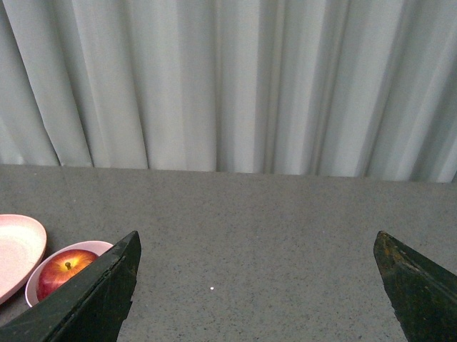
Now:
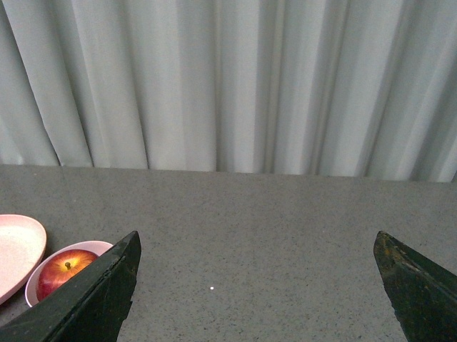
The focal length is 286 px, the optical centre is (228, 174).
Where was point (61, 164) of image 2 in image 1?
[61, 164]
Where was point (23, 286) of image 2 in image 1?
[23, 286]
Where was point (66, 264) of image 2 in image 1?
[66, 264]
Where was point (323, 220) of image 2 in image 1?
[323, 220]
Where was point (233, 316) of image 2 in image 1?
[234, 316]
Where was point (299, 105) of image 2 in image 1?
[299, 105]
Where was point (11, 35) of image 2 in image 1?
[11, 35]
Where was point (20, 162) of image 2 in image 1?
[20, 161]
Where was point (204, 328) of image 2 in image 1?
[204, 328]
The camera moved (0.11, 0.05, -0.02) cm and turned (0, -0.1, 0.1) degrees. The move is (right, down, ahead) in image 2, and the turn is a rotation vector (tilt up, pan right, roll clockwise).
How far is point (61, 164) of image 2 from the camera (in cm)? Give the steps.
Same point in image 1: (61, 164)
Lens distortion: small
Without the rotation = (61, 164) rotated by (0, 0.1, -0.1) degrees = (62, 164)
Shift in x = 62 − 61 = 1 px, too small to triangulate
Depth ≈ 71.9 cm
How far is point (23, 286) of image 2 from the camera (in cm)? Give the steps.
Same point in image 1: (23, 286)
Lens distortion: small
Without the rotation = (23, 286) rotated by (0, 0.1, -0.1) degrees = (24, 286)
Shift in x = 24 − 23 = 1 px, too small to triangulate
Depth ≈ 42.3 cm
